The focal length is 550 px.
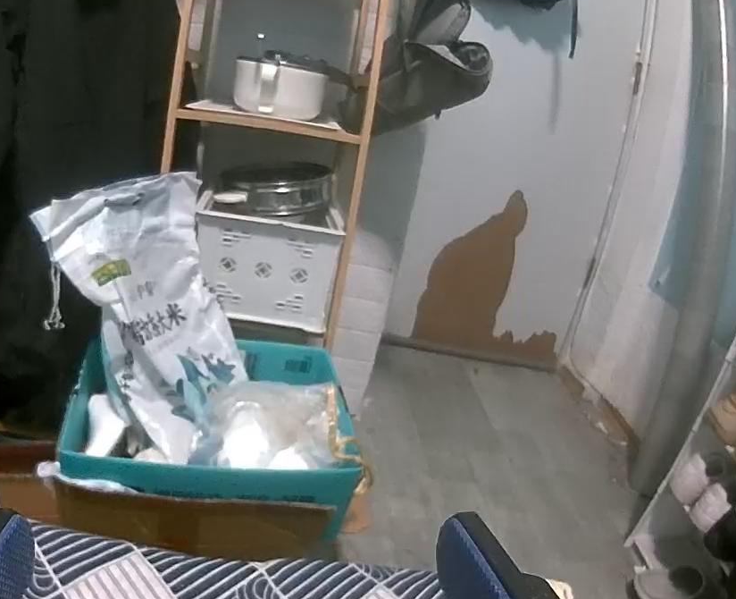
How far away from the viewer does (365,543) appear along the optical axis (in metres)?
0.987

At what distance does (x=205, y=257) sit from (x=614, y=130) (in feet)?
4.799

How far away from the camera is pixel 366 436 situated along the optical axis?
1320 millimetres

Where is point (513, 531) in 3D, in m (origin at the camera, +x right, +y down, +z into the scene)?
(0.341, 0.490, 1.114)

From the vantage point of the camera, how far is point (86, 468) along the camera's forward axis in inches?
20.25

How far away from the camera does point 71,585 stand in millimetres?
340

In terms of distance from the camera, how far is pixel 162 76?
0.796m

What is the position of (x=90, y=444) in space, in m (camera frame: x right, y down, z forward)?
(-0.326, 0.170, 0.578)

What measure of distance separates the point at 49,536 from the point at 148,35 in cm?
76.5

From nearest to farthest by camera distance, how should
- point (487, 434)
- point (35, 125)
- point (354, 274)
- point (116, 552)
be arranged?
1. point (116, 552)
2. point (35, 125)
3. point (354, 274)
4. point (487, 434)

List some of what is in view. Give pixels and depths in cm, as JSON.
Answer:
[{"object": "teal crate", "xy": [212, 481], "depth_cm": 55.5}]

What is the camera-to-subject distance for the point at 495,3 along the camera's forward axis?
1.442 meters

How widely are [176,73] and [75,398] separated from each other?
483 millimetres

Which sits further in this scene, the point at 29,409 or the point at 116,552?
the point at 29,409

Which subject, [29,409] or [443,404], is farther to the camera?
[443,404]

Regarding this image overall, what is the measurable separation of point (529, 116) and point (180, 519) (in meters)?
1.496

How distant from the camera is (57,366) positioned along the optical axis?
64.4 centimetres

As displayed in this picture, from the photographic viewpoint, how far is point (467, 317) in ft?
5.992
